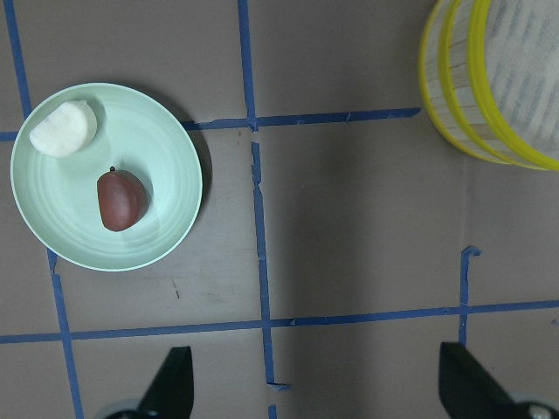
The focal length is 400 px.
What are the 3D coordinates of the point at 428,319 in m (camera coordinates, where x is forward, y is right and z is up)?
(0.496, 0.179, -0.132)

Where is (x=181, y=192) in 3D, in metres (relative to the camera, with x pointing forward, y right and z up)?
(0.451, -0.112, 0.021)

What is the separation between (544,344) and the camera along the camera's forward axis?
19.94 inches

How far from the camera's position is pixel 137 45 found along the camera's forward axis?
428mm

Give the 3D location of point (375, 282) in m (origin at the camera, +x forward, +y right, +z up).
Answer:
(0.485, 0.112, -0.085)

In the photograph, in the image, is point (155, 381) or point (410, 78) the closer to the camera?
point (155, 381)

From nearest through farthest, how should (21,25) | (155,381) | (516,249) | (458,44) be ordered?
(155,381) → (458,44) → (21,25) → (516,249)

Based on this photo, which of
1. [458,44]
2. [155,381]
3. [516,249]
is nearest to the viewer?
[155,381]

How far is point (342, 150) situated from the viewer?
1.491 feet

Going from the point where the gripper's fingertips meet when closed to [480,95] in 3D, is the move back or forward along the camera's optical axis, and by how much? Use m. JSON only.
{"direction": "forward", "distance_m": 0.165}

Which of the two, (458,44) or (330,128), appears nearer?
(458,44)

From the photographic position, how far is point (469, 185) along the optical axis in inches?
18.30

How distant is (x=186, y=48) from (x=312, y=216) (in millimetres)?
229

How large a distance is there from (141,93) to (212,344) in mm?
301

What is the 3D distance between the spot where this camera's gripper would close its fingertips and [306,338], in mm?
352

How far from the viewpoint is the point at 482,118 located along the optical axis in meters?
0.334

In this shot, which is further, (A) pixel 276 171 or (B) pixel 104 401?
(B) pixel 104 401

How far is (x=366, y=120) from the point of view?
1.472 ft

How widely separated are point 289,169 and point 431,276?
0.698 feet

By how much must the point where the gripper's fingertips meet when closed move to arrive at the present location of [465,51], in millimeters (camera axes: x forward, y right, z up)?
(170, 138, 187)

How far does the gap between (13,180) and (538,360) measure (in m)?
0.652

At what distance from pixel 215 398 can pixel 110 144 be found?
1.094ft

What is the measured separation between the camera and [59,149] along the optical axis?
40.7cm

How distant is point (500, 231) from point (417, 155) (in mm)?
137

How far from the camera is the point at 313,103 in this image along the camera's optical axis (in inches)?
17.47

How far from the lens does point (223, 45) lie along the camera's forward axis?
1.410ft

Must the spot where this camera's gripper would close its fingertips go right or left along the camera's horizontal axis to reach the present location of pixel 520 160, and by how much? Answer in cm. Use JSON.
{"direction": "right", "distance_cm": 19.4}
